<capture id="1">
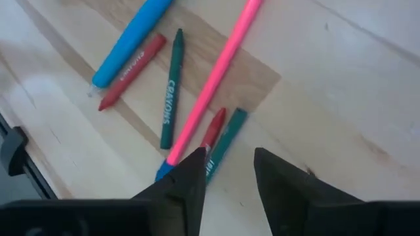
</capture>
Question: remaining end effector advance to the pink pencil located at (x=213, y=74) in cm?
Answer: 4.7 cm

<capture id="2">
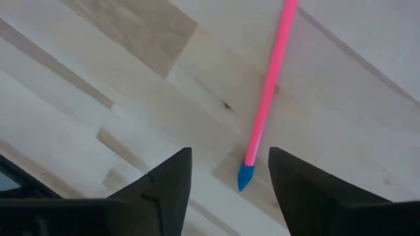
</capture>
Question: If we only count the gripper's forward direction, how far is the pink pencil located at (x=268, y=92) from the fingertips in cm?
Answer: 4.8 cm

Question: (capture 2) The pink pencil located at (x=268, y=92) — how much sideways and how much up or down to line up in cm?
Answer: Right: 3.0 cm, up: 2.2 cm

